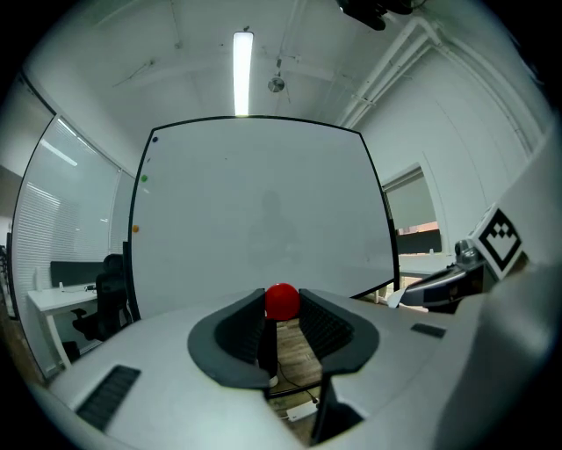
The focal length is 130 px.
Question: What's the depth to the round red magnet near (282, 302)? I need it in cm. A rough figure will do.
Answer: 10 cm.

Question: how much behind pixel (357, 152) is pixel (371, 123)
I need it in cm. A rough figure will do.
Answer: 92 cm.

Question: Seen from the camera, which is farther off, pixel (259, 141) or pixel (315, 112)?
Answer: Pixel (315, 112).

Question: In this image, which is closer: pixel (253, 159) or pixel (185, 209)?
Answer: Pixel (185, 209).

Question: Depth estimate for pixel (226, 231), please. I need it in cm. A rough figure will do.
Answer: 43 cm.

